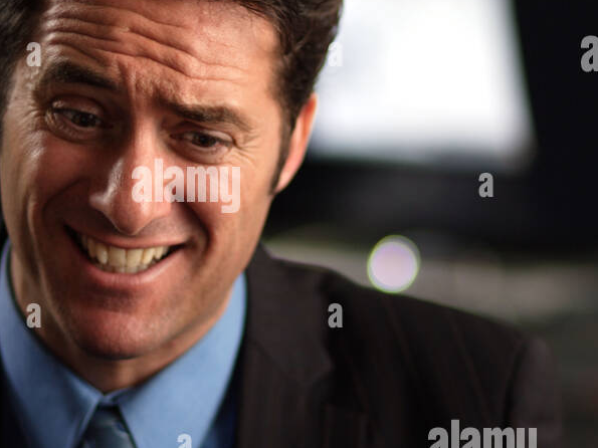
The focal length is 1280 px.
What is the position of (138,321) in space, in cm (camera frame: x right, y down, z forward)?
(-9, 5, 69)

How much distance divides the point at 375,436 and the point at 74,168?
25cm

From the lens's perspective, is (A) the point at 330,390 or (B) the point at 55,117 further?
(A) the point at 330,390

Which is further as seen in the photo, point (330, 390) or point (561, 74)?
point (561, 74)

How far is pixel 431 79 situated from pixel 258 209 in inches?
61.1

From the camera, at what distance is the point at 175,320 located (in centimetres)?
70

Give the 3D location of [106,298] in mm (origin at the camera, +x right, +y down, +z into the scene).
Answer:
(-102, 40, 671)

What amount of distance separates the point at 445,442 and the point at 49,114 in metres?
0.31

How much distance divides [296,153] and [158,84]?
116mm

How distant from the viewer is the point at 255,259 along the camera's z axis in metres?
0.75

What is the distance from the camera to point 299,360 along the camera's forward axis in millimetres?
752

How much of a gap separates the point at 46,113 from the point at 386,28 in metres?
1.65

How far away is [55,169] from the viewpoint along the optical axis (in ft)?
2.10

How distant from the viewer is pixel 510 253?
6.82 ft

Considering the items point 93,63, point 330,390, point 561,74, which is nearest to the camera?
point 93,63

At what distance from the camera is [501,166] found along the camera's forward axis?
7.21ft

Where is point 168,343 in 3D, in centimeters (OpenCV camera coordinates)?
(-7, 7, 71)

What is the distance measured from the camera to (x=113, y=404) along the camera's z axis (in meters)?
0.70

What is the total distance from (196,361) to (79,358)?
7 centimetres

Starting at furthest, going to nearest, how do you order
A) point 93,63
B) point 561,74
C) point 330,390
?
point 561,74 → point 330,390 → point 93,63

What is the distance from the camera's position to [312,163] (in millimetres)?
2344

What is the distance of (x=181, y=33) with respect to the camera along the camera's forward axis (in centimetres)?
63
